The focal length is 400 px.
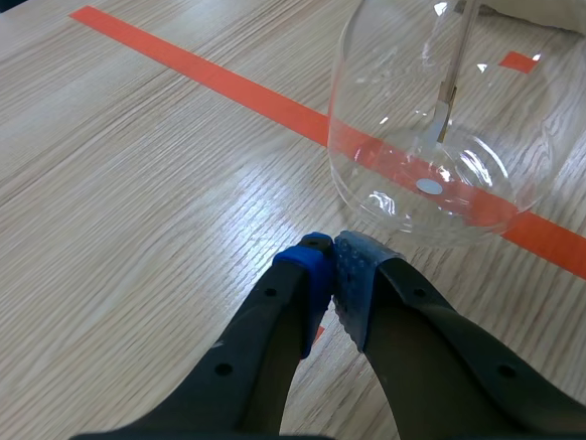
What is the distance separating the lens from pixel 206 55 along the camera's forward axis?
0.28 m

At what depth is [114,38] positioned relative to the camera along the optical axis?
0.31m

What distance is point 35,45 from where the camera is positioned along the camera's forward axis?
0.32 metres

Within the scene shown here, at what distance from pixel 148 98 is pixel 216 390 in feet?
0.78

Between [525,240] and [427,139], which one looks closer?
[525,240]

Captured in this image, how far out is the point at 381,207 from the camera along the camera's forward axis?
18.6 cm

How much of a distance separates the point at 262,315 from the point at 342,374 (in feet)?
0.25

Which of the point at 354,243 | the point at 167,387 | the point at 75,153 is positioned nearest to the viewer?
the point at 354,243

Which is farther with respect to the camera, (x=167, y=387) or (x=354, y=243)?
(x=167, y=387)

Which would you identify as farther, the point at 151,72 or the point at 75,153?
the point at 151,72

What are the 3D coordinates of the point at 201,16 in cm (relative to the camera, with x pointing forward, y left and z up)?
(31.1, 7.0, 15.7)

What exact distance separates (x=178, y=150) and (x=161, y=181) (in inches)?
0.91

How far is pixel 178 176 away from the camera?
21.4 cm

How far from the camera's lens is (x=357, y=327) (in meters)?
0.11

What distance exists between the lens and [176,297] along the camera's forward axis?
0.563 ft

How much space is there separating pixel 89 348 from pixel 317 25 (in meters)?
0.25

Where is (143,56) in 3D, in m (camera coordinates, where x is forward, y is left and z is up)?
(0.287, 0.106, 0.116)

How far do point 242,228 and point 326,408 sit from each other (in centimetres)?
8.9

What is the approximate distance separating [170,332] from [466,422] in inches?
4.96

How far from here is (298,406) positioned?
0.14 metres

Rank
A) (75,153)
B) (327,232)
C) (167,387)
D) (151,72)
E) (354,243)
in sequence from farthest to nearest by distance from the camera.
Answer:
1. (151,72)
2. (75,153)
3. (327,232)
4. (167,387)
5. (354,243)

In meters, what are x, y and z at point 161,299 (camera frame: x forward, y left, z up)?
(0.172, 0.057, -0.035)

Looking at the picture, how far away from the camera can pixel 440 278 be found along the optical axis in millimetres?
162
